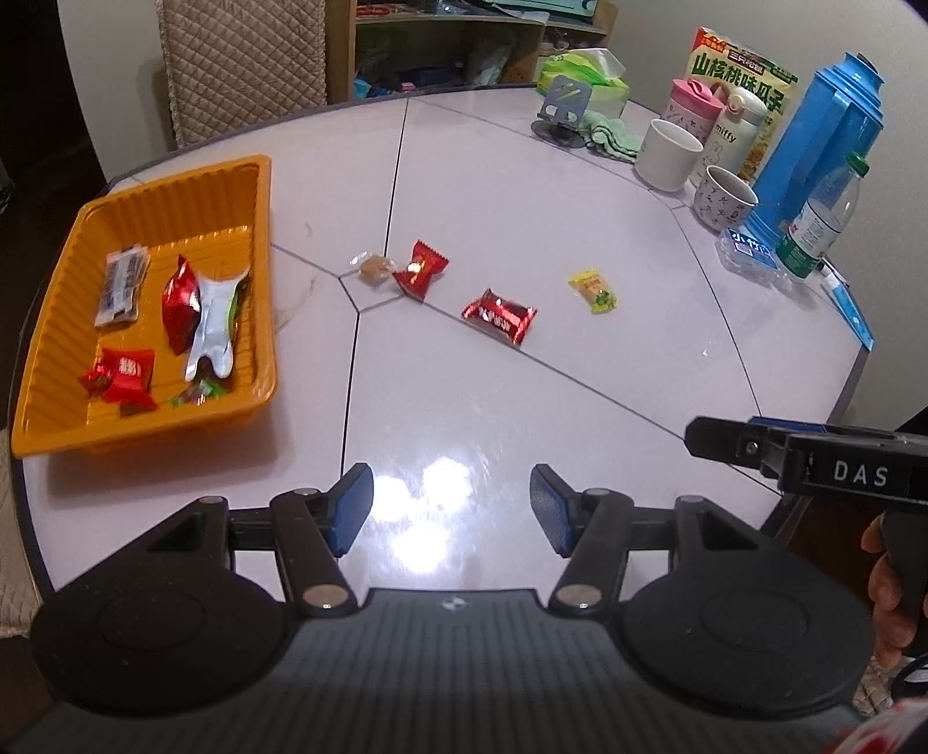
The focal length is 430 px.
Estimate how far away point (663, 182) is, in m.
0.524
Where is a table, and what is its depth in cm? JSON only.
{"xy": [580, 406], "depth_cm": 33.1}
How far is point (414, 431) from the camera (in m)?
0.303
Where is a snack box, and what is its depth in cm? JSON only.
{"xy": [742, 75], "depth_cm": 48.4}
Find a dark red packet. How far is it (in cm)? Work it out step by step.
Position in the image: (499, 316)
Edges: (470, 303), (529, 329)
Size in the image = sqrt((529 - 470)^2 + (329 - 303)^2) = 64 px
Actual size ≈ 5.4 cm
Distance from the camera = focal length * actual size / size in the image = 430 * 5.4 / 64 = 36.3 cm
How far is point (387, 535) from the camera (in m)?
0.262
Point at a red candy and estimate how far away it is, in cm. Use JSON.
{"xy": [421, 269], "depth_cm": 35.9}
